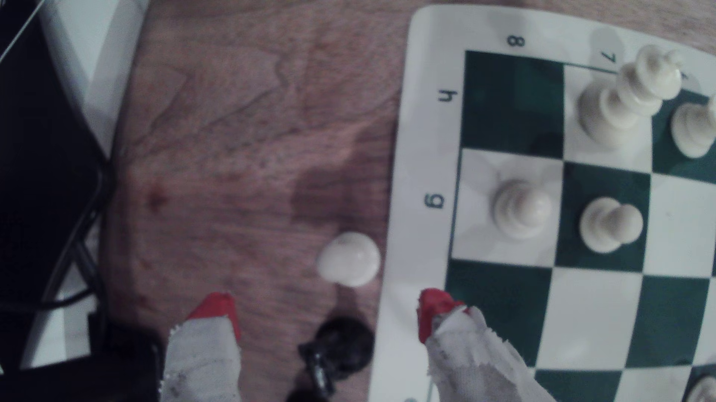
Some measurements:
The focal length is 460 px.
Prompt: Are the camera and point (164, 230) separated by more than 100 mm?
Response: Yes

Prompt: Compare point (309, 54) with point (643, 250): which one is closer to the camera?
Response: Point (643, 250)

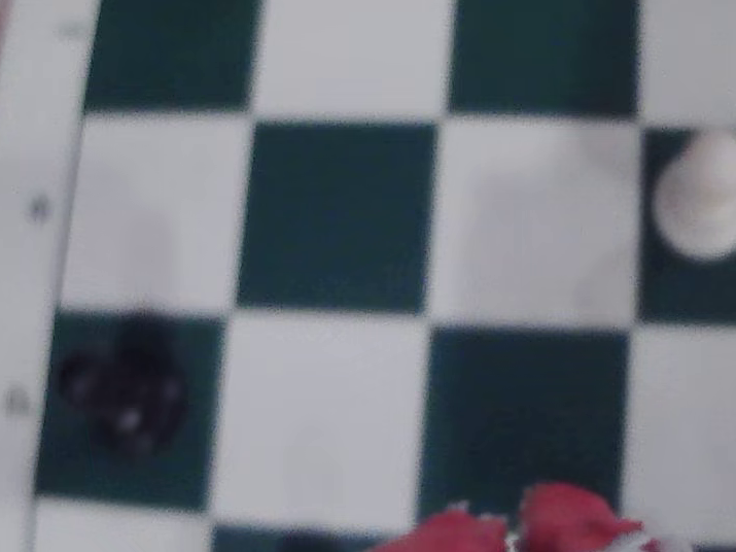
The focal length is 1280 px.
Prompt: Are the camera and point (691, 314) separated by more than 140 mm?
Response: Yes

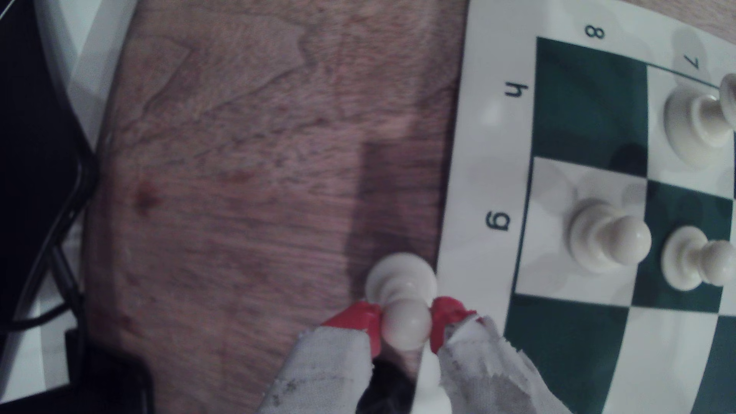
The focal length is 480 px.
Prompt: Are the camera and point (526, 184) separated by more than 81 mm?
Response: Yes

